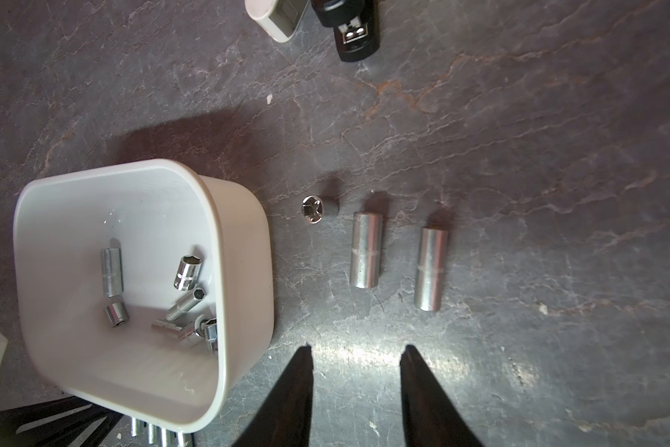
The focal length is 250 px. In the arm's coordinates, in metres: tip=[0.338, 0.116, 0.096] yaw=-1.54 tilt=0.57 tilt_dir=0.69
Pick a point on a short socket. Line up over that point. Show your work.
Short socket: at (190, 266)
Spot straight below the gripper: (399, 296)
Error right in the picture ≈ -0.186 m
Error up in the picture ≈ 0.008 m
Picture right, in the arm's axes = (cos(yaw), sin(yaw)) = (cos(-1.54), sin(-1.54)) = (0.031, -1.000)
Picture up, in the arm's axes = (-sin(yaw), cos(yaw)) = (1.000, 0.031)
Move = error right × picture right + error up × picture up = -0.186 × (0.031, -1.000) + 0.008 × (1.000, 0.031) = (0.002, 0.186) m
Target = tip + move = (0.338, 0.116) + (0.002, 0.186) = (0.340, 0.302) m
Distance to move = √(0.002² + 0.186²) = 0.186 m
Lined up before the move (within 0.02 m)? 0.186 ≥ 0.02, so no
